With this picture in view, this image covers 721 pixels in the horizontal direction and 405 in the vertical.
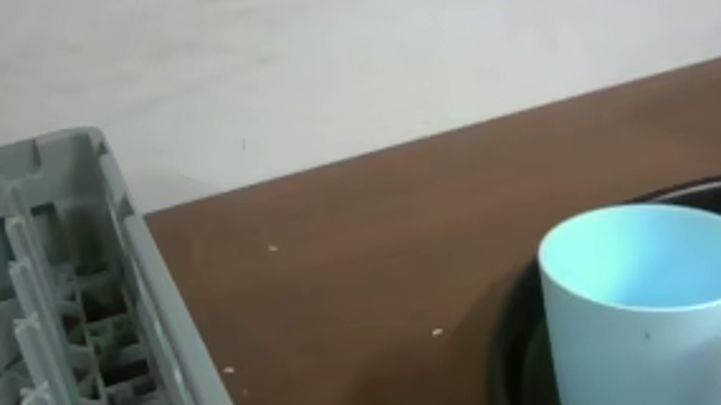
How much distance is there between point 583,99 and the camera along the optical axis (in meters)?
0.712

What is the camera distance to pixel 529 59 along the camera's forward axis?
2.275 feet

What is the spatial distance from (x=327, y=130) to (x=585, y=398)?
37.9cm

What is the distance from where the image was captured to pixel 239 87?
616 millimetres

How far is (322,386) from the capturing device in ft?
1.326

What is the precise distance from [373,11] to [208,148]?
160 millimetres

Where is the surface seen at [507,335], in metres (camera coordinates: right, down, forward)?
(0.069, 0.064, 0.397)

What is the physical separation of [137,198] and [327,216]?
6.07 inches

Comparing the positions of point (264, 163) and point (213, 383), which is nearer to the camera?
point (213, 383)

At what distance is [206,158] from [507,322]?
0.305 metres

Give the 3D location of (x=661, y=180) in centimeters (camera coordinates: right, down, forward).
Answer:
(19.3, -1.3, 56.1)

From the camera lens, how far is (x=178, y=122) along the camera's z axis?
23.94 inches

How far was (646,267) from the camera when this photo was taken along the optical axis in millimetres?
341

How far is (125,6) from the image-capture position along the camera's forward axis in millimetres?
566

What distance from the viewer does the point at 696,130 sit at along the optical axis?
0.628 m

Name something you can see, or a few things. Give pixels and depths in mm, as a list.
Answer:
- rack wall [193,398]: 254 mm

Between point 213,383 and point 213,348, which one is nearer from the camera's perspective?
point 213,383
